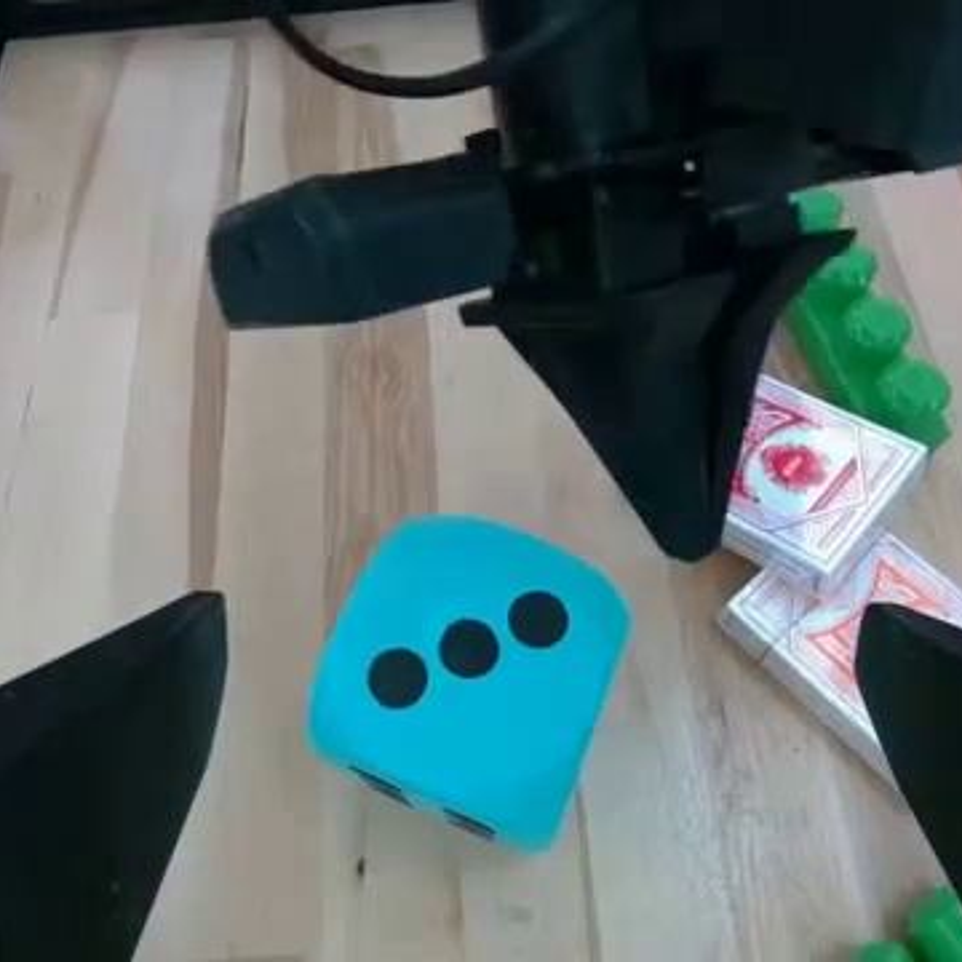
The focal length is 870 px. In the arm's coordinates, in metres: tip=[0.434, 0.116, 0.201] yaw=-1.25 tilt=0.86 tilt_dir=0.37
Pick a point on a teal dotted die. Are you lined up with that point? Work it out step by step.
Teal dotted die: at (485, 623)
Where the gripper would land if lowered straight down: (535, 807)
Error right in the image ≈ -0.012 m
Error up in the image ≈ 0.048 m
Image right, in the arm's axes = (cos(yaw), sin(yaw)) = (cos(-1.25), sin(-1.25)) = (0.315, -0.949)
Image up, in the arm's axes = (-sin(yaw), cos(yaw)) = (0.949, 0.315)
Move = error right × image right + error up × image up = -0.012 × (0.315, -0.949) + 0.048 × (0.949, 0.315) = (0.042, 0.027) m
New position = tip + move = (0.434, 0.116) + (0.042, 0.027) = (0.476, 0.143) m
Length of the move = √(0.042² + 0.027²) = 0.050 m
Lined up (within 0.02 m)? 0.050 ≥ 0.02, so no
